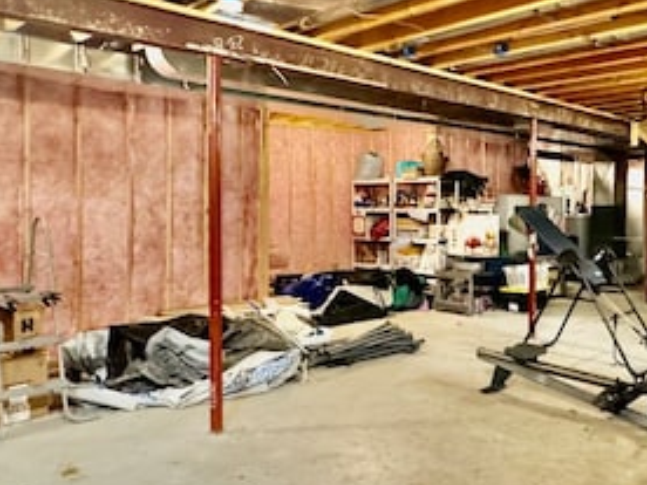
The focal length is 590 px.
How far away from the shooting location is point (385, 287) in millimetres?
7118

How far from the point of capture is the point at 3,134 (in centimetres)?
484

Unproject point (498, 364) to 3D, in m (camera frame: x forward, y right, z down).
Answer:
(3.89, 1.22, 0.82)

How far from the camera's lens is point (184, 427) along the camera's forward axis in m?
3.70

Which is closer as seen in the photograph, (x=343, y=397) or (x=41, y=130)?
(x=343, y=397)

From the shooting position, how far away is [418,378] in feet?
14.5

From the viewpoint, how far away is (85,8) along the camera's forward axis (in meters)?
3.05

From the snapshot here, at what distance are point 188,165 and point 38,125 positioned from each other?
1.23 metres

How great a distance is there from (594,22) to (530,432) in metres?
2.53

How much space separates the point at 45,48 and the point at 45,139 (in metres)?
0.85

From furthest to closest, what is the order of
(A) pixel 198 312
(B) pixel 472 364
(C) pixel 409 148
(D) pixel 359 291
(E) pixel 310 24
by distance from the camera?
(C) pixel 409 148, (D) pixel 359 291, (A) pixel 198 312, (B) pixel 472 364, (E) pixel 310 24

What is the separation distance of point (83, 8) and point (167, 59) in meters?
1.62

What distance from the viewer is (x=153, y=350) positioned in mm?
4437

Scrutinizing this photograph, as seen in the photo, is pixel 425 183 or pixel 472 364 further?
pixel 425 183

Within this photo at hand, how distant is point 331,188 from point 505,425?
15.7 feet

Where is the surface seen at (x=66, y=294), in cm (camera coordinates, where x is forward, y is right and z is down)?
(519, -195, 39)

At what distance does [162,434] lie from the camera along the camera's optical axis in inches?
142

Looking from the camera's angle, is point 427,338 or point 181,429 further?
point 427,338

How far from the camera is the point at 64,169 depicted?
5111 millimetres

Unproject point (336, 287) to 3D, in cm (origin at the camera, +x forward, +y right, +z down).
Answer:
(677, 23, 49)

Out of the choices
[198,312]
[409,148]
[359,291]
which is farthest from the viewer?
[409,148]

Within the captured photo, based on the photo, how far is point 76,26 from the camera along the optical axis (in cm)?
303

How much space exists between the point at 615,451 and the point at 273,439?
185 cm
